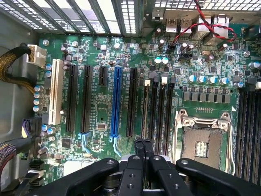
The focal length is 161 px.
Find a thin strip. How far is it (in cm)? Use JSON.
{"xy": [145, 110], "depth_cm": 21.3}
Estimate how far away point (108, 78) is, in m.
0.219
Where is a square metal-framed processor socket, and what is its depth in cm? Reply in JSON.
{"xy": [202, 143], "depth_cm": 21.1}
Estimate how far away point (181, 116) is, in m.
0.212
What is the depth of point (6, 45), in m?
0.181
